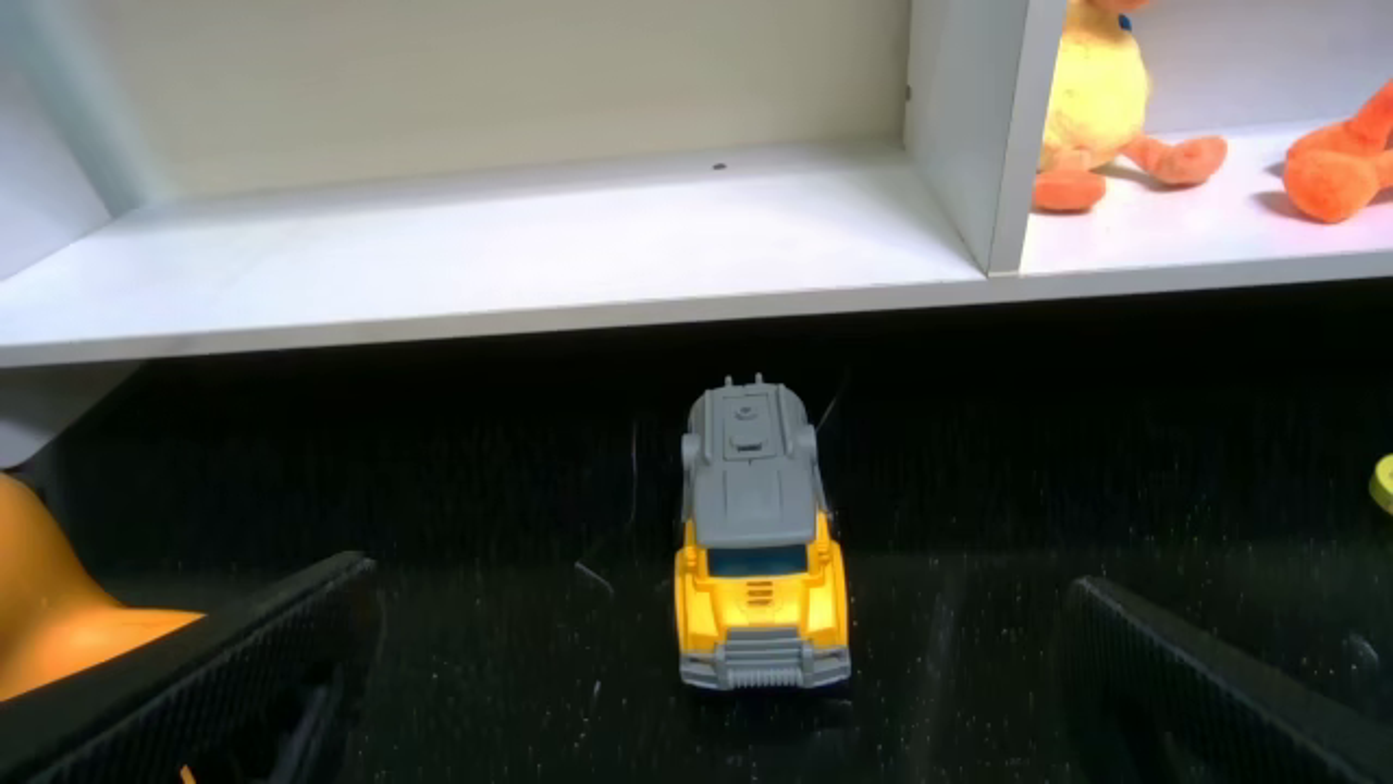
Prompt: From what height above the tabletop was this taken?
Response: 23.2 cm

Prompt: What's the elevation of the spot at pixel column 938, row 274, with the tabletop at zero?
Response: 9.3 cm

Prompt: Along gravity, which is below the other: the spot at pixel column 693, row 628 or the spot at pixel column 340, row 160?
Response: the spot at pixel column 693, row 628

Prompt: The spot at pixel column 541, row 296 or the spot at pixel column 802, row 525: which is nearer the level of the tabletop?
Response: the spot at pixel column 802, row 525

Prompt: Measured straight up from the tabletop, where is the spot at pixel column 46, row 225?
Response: 11.0 cm

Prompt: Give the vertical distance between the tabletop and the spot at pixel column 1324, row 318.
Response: 0.0 cm

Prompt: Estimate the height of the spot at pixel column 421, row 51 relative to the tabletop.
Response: 17.0 cm

